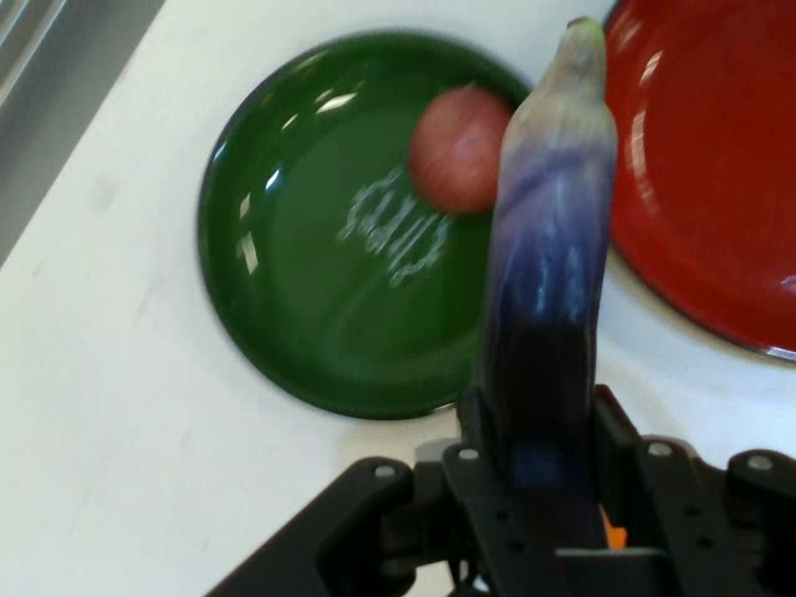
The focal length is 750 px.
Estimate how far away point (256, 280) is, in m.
0.454
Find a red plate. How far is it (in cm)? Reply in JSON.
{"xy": [708, 174], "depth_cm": 40.2}
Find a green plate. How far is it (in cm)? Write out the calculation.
Position in the image: (310, 286)
Opposite edges: (312, 405), (385, 31)
Apparent size = √((385 − 312)² + (405 − 31)²) = 381 px
Physical size ≈ 21.8 cm
Depth = focal length × physical size ÷ apparent size = 750 × 21.8 ÷ 381 = 42.9 cm
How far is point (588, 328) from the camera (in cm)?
16.4
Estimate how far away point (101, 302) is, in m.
0.493
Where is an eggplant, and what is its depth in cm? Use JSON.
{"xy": [547, 261], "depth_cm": 16.0}
